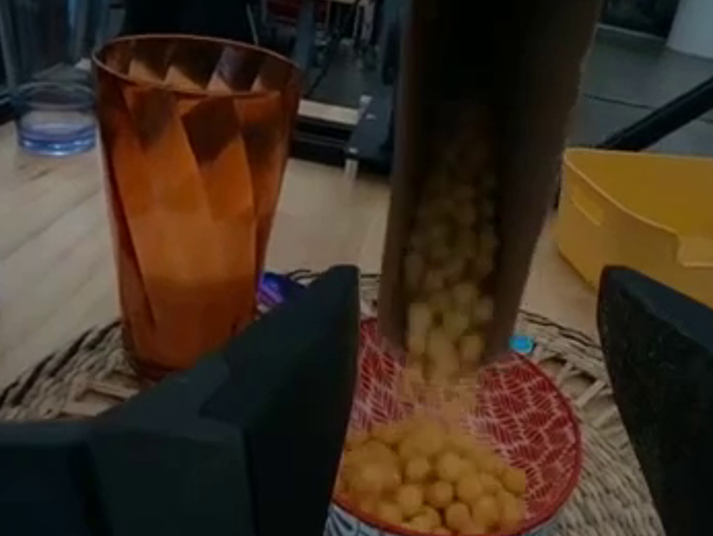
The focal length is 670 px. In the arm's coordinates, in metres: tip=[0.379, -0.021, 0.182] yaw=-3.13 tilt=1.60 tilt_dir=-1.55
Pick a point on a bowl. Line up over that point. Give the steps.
Bowl: at (520, 417)
Spot straight below the gripper: below the picture
Offset right in the picture ~ 0.052 m
Offset up in the picture ~ 0.137 m
Picture right, in the arm's axes = (cos(yaw), sin(yaw)) = (cos(-3.13), sin(-3.13)) = (-1.000, -0.012)
Picture up, in the arm's axes = (-sin(yaw), cos(yaw)) = (0.012, -1.000)
Move = offset right * picture right + offset up * picture up = 0.052 * (-1.000, -0.012) + 0.137 * (0.012, -1.000) = (-0.050, -0.138) m
Goal = tip + move = (0.379, -0.021) + (-0.050, -0.138) = (0.329, -0.159) m
Distance to move = sqrt((-0.050)**2 + (-0.138)**2) = 0.147 m
Already lined up (within 0.02 m)? 0.147 >= 0.02, so no
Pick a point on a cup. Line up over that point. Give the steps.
Cup: at (200, 95)
Spot straight below the gripper: below the picture
Offset right in the picture ~ -0.099 m
Offset up in the picture ~ 0.162 m
Picture right, in the arm's axes = (cos(yaw), sin(yaw)) = (cos(-3.13), sin(-3.13)) = (-1.000, -0.012)
Picture up, in the arm's axes = (-sin(yaw), cos(yaw)) = (0.012, -1.000)
Move = offset right * picture right + offset up * picture up = -0.099 * (-1.000, -0.012) + 0.162 * (0.012, -1.000) = (0.101, -0.161) m
Goal = tip + move = (0.379, -0.021) + (0.101, -0.161) = (0.480, -0.182) m
Distance to move = sqrt(0.101**2 + (-0.161)**2) = 0.190 m
Already lined up (within 0.02 m)? 0.190 >= 0.02, so no
